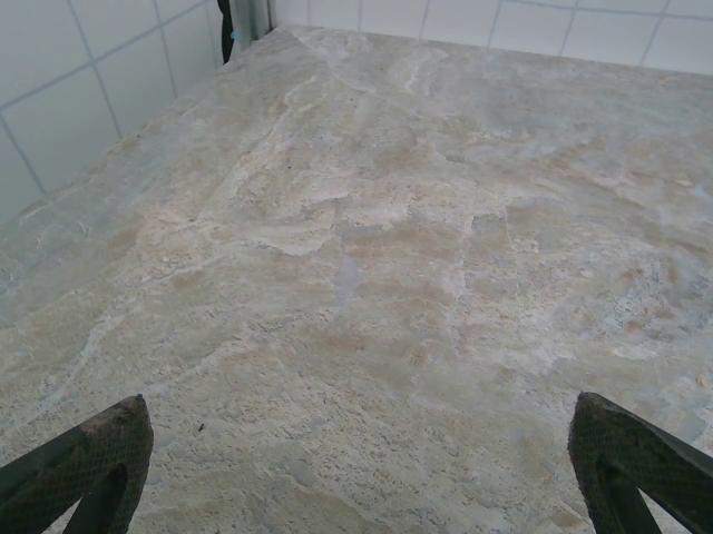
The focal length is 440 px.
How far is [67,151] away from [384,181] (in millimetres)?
237

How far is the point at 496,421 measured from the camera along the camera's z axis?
153mm

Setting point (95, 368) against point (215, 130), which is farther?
point (215, 130)

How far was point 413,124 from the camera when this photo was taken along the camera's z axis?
312 millimetres

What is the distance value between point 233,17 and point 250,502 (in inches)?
19.29

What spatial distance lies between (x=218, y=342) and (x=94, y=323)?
54mm

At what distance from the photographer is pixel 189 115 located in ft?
1.029

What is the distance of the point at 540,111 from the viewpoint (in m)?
0.331

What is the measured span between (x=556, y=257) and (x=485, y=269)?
39 millimetres

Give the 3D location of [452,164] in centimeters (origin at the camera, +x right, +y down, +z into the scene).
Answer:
(6.1, -6.6, 27.4)

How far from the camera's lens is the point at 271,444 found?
0.475 ft

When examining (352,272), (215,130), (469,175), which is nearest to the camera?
(352,272)

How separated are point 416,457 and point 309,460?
3.5cm

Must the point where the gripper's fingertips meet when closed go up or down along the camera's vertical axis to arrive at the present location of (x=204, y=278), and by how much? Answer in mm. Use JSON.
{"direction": "up", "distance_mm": 29}

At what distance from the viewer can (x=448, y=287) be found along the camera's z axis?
198mm

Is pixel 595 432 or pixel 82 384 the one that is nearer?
pixel 595 432

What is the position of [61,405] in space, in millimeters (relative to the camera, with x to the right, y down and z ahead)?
(-104, 48, 153)

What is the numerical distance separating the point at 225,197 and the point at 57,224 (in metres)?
0.086

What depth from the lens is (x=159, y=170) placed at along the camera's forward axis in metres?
0.261

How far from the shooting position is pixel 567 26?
0.427 meters

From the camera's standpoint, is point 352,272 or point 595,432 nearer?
point 595,432

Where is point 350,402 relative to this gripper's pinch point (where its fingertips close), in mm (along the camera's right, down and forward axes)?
(-3, 15, 61)

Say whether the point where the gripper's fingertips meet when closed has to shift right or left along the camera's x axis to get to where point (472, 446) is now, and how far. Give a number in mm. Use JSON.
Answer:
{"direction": "right", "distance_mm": 38}

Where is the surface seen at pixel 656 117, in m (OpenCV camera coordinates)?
(0.230, -0.116, 0.329)

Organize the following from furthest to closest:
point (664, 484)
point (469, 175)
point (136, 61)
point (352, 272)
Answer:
point (136, 61) → point (469, 175) → point (352, 272) → point (664, 484)

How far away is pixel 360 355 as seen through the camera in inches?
6.73

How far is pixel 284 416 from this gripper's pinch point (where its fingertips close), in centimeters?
6.5
